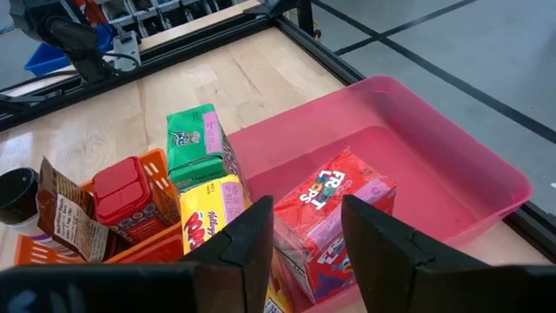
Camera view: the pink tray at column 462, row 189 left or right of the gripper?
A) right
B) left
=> A
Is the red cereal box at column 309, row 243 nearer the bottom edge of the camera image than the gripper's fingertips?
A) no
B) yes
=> B
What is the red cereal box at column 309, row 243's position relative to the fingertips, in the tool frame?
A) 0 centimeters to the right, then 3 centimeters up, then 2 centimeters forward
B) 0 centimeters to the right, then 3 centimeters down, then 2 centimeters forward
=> B
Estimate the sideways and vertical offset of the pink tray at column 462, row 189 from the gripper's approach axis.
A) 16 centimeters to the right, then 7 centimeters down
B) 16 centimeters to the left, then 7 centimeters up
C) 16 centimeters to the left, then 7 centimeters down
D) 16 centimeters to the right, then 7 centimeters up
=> A
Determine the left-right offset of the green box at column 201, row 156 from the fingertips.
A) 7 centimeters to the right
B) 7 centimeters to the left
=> B
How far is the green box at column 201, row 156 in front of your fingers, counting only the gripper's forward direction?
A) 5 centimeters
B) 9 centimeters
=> B
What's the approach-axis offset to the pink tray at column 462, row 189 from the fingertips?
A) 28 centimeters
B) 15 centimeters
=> B
